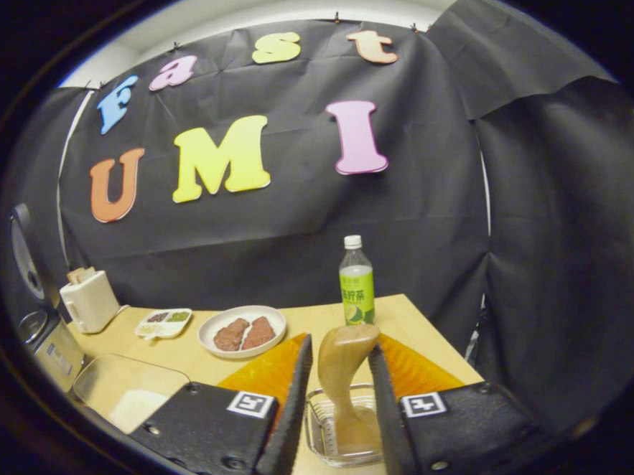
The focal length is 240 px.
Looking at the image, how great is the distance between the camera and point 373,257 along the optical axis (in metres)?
0.702

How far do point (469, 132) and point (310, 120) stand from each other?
1.917ft

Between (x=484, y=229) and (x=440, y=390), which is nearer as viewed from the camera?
(x=440, y=390)

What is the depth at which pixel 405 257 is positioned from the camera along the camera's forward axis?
0.695 meters

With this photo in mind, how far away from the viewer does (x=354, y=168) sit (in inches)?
26.78

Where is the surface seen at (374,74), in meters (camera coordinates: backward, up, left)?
(-0.651, 0.715, -0.197)

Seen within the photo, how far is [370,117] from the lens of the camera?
665mm

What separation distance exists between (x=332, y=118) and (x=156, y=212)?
70.9 cm

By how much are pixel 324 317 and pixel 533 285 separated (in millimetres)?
670

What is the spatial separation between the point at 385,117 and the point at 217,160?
0.594 m

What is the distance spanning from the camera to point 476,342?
0.737 meters

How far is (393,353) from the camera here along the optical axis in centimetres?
10.4

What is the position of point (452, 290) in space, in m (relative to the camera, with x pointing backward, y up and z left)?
(-0.695, -0.214, -0.480)

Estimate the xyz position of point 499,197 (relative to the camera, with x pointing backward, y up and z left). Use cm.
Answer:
(-58.9, 16.4, -61.1)

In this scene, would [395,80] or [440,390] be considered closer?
[440,390]

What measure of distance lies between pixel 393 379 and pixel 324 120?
2.626 ft

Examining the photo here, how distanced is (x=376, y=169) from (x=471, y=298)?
64.1 cm

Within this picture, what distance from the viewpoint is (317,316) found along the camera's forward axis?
19.89 inches

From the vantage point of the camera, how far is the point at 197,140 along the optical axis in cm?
68.8

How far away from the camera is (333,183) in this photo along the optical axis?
2.261 ft

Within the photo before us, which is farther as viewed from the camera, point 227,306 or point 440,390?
point 227,306
